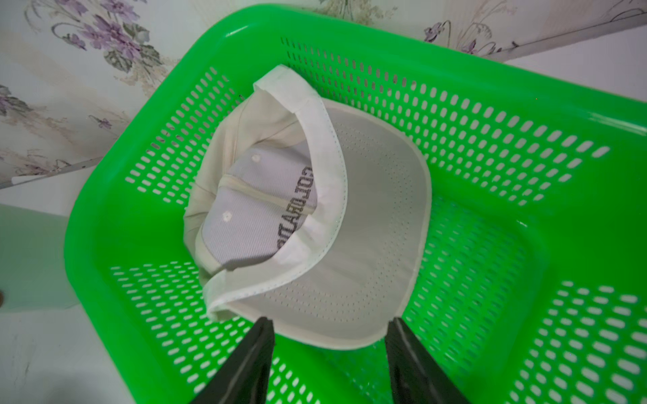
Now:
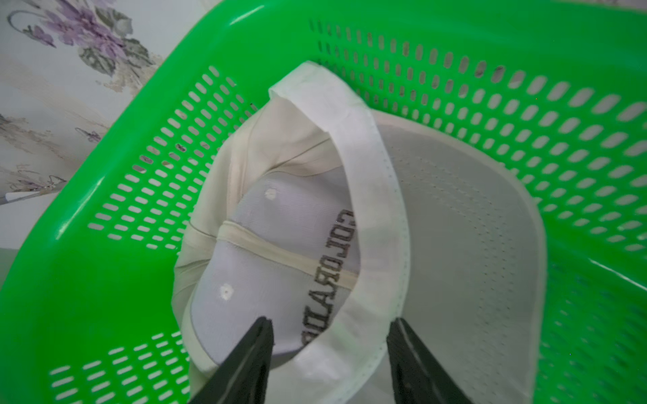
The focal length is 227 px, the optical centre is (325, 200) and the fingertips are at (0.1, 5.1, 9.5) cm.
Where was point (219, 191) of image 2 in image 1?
[217, 158]
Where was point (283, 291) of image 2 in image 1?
[265, 216]
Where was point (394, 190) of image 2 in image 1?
[337, 151]
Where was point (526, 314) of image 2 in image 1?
[418, 226]
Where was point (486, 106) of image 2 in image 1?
[403, 101]
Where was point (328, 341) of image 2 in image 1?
[294, 241]
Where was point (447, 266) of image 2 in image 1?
[370, 198]
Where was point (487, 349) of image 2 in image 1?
[394, 246]
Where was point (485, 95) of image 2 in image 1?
[400, 94]
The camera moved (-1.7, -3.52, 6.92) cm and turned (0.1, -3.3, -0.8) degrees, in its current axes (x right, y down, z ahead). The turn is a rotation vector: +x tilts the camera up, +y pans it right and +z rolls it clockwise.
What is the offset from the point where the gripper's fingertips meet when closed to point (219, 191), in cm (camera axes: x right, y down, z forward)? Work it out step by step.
Match in image 1: (217, 158)
Lens distortion: small, but non-square pixels can throw off triangulation
Depth ~ 18.5 cm
Right of the camera = (x - centre x) * depth / focal length = (219 - 325) * 18.5 / 227 = -8.6 cm
Down from the camera = (y - centre y) * depth / focal length = (191 - 200) * 18.5 / 227 = -0.7 cm
From the fingertips = (right, down, depth) - fingertips = (-8.6, -0.7, 18.5) - (0.1, 5.1, 9.5) = (-8.7, -5.8, 9.0) cm
Between the fingers? no
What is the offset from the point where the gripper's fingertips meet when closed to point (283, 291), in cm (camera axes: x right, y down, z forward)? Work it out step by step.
Match in image 1: (265, 216)
Lens distortion: small
Corrected for the turn = (265, 216) rotated by (-0.1, 3.3, 0.8) degrees = (279, 215)
Shift in y = 215 - 291 = -76 px
Pixels from centre = 215 - 200 = 15 px
Depth = (focal length * move down - pixels from centre * move ahead) / shift = (227 * (-3.52) - 15 * 6.92) / (-76) = (-799.04 - 103.8) / (-76) = -902.84 / (-76) = 11.9 cm
Right of the camera ~ -2.2 cm
Down from the camera ~ 4.5 cm
From the fingertips = (right, down, depth) - fingertips = (-2.2, 4.5, 11.9) - (0.1, 5.1, 9.5) = (-2.3, -0.6, 2.4) cm
Between the fingers? no
